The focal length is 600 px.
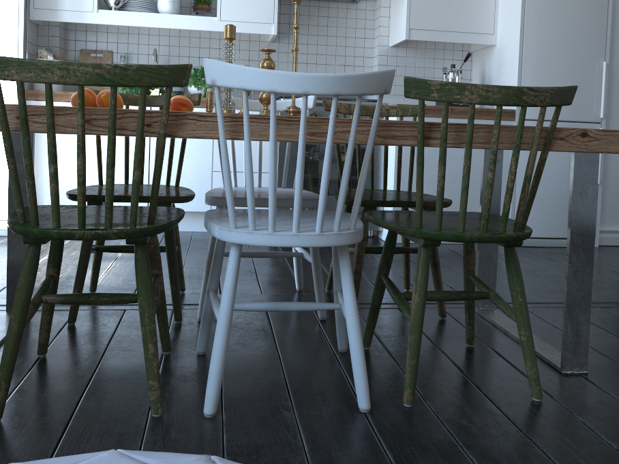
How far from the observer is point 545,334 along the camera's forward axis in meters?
2.19

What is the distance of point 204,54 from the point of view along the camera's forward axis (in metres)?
4.22

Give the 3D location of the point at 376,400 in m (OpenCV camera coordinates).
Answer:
(0.17, 0.43, 1.61)

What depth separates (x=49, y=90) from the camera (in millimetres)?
1259

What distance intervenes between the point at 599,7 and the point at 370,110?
2.16 metres

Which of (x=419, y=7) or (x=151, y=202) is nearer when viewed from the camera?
(x=151, y=202)

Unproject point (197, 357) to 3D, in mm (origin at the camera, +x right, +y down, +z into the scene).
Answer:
(-333, 368, 1841)

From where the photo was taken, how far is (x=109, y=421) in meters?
1.44

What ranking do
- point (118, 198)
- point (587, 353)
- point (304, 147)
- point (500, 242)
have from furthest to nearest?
1. point (118, 198)
2. point (587, 353)
3. point (500, 242)
4. point (304, 147)

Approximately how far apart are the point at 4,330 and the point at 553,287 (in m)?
2.29

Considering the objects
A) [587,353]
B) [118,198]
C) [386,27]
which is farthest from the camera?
[386,27]

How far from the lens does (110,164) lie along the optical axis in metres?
1.33

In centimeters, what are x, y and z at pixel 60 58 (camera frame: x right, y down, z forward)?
(-164, -113, 382)

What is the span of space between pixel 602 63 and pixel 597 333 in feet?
7.56

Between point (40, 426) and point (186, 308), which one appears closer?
point (40, 426)

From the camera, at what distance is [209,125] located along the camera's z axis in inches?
55.6

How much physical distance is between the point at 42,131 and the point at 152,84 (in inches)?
11.2

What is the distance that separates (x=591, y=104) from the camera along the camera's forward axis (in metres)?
3.82

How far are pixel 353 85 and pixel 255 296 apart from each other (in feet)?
4.42

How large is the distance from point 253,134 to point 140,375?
75cm

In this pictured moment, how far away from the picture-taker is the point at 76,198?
79.5 inches

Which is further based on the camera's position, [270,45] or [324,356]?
[270,45]

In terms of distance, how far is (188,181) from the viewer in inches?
152
